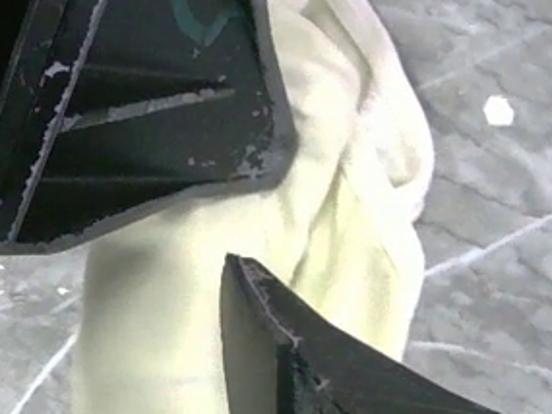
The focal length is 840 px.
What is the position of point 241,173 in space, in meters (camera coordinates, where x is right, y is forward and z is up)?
(-0.008, 0.171, 0.007)

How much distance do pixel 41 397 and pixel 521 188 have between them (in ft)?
0.407

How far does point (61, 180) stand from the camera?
13.3 cm

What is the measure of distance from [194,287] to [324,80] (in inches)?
2.19

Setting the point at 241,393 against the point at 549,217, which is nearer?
the point at 241,393

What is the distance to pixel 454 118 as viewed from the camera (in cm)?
20.6

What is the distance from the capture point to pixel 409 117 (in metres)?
0.202

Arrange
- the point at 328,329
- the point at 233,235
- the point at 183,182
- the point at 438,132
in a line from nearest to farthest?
the point at 328,329
the point at 183,182
the point at 233,235
the point at 438,132

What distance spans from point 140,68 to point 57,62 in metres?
0.029

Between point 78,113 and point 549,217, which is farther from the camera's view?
point 549,217

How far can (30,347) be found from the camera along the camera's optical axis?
199 mm

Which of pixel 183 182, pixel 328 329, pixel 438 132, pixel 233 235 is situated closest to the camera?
pixel 328 329

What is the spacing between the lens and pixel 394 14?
0.667 feet

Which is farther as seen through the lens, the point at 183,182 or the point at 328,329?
the point at 183,182

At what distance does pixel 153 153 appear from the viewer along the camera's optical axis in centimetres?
14.8

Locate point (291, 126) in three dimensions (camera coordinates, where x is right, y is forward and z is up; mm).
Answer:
(2, 174, 17)

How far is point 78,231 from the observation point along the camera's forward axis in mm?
133

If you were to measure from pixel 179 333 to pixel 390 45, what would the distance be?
0.270 ft

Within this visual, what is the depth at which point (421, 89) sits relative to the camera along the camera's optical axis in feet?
0.671

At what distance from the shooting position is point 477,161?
206mm

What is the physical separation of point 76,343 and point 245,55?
87mm

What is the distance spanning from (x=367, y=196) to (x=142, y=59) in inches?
3.10

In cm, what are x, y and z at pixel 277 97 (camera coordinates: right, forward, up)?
(0.0, 16.2, 2.1)
